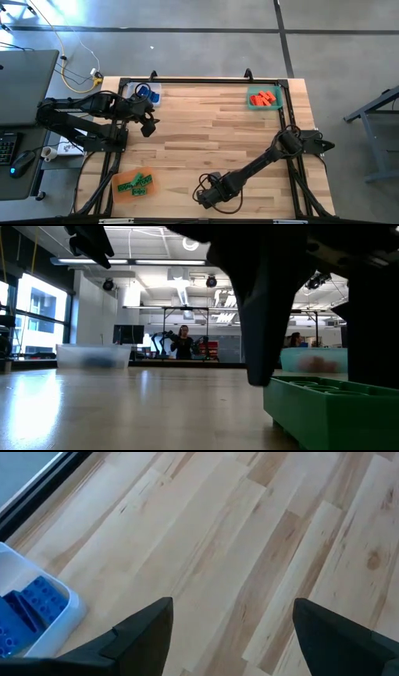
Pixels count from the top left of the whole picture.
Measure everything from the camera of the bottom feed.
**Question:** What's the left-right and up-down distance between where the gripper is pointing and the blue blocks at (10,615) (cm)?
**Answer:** left by 24.8 centimeters / down by 9.7 centimeters

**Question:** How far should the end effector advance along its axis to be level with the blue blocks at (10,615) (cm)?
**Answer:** ~15.6 centimeters

